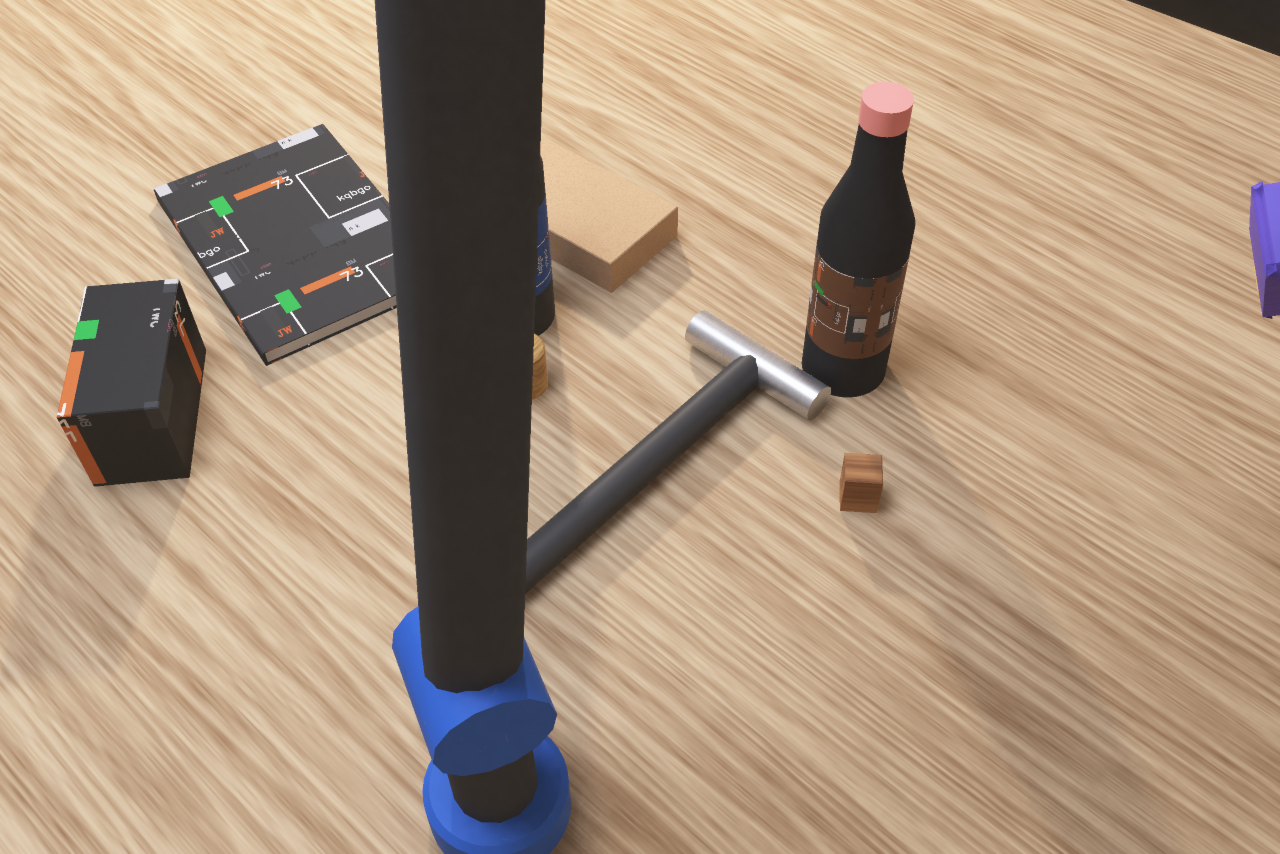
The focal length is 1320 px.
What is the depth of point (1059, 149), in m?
1.092
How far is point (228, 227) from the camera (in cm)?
102.0
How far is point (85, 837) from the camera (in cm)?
72.2
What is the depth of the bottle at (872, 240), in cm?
82.9
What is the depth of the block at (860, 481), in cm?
88.0
